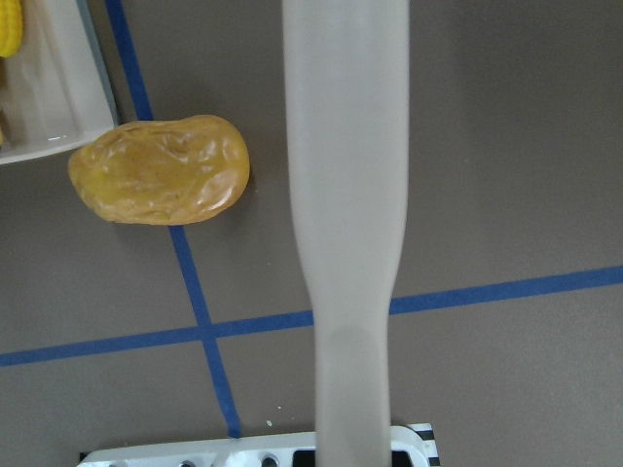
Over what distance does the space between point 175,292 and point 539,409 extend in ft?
0.768

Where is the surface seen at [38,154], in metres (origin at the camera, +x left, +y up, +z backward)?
(0.170, 0.048, -0.278)

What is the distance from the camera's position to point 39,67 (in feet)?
0.884

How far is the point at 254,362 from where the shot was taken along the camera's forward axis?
0.293 m

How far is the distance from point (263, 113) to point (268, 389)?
17.6 centimetres

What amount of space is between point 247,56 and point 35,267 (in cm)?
20.4

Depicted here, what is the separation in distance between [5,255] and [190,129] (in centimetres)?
18.6

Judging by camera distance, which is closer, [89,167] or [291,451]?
[89,167]

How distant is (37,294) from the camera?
31.3cm

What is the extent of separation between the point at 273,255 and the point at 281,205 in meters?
0.031

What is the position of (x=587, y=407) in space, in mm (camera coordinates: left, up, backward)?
(-159, -102, -260)

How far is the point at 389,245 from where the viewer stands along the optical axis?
0.396 feet

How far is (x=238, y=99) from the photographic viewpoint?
0.255 metres

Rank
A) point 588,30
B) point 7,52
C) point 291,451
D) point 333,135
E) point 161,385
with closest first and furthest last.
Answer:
point 333,135, point 588,30, point 7,52, point 291,451, point 161,385

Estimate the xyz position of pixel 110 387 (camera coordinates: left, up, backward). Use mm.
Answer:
(144, -111, -320)

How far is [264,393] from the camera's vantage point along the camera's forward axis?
298 mm

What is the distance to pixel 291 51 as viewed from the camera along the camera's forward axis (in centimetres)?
11.9

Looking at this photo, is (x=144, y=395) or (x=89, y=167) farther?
(x=144, y=395)

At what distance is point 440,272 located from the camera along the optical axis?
0.845 feet

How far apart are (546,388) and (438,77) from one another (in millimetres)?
188

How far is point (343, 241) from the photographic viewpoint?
0.386 feet

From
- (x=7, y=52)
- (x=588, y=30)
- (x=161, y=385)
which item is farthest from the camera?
(x=161, y=385)

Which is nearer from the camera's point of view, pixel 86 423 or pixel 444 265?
pixel 444 265
